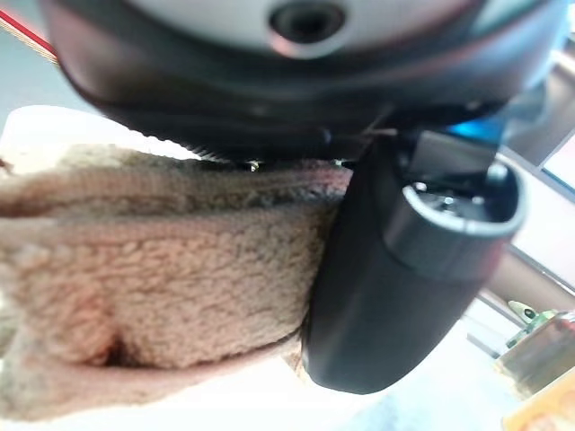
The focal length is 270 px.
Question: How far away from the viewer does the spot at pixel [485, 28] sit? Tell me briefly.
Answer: Depth: 4.0cm.

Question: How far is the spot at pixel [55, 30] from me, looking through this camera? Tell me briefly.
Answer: Approximately 4.2cm.

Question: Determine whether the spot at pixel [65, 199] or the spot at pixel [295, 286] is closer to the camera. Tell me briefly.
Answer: Should be the spot at pixel [65, 199].

